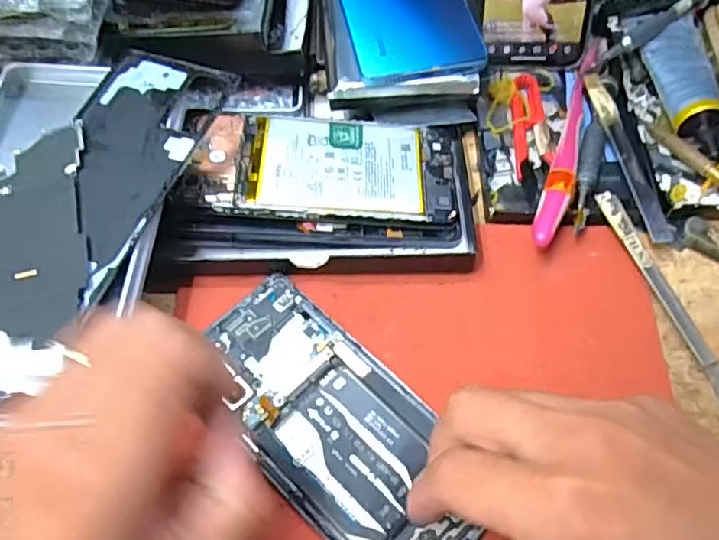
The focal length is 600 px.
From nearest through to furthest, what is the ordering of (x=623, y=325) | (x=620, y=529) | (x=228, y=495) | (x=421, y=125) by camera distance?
(x=620, y=529) → (x=228, y=495) → (x=623, y=325) → (x=421, y=125)

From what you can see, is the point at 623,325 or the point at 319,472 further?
the point at 623,325

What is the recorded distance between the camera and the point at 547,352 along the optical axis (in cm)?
30.6

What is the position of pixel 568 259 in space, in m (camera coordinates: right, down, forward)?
(0.116, -0.006, 0.332)

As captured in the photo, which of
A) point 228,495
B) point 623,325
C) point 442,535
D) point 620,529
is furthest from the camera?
point 623,325

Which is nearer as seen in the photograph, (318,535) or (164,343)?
(164,343)

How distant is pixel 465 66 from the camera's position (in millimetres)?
344

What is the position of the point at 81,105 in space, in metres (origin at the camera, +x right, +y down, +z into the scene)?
(-0.148, -0.088, 0.321)

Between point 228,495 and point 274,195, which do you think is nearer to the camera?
point 228,495

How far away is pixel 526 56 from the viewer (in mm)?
398

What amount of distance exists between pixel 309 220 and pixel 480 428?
6.14 inches

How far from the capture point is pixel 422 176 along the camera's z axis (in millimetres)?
342

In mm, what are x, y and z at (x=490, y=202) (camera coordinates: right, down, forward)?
(77, -40, 351)

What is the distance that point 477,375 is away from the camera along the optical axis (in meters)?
0.301

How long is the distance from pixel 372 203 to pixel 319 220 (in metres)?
0.030

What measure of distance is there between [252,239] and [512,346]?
0.149m

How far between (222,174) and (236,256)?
46mm

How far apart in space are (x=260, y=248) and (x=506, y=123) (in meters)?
0.175

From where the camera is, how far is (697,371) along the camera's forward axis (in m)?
0.304

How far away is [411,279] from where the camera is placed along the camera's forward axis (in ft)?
1.071

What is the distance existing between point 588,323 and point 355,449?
140mm

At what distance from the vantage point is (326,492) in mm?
262

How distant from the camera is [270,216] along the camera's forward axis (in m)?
0.324
